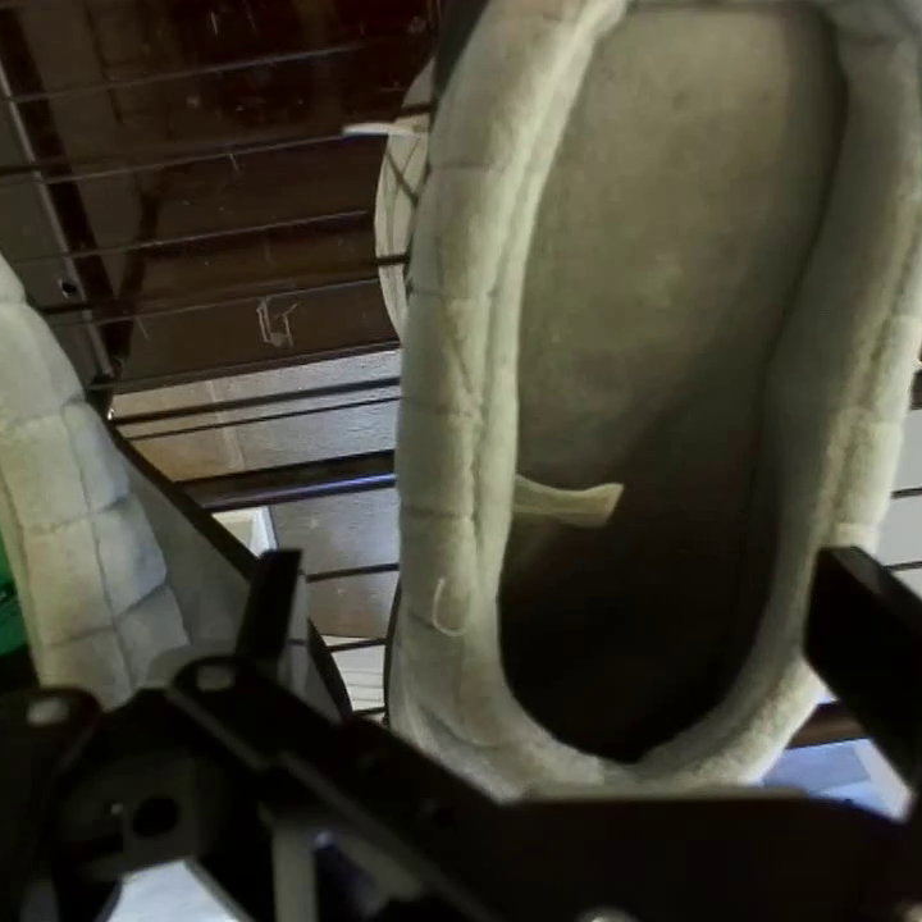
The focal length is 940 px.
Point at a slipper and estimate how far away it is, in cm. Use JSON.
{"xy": [683, 187], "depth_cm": 15.9}
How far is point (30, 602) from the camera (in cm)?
16.4
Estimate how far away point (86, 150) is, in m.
0.494
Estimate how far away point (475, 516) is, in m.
0.166
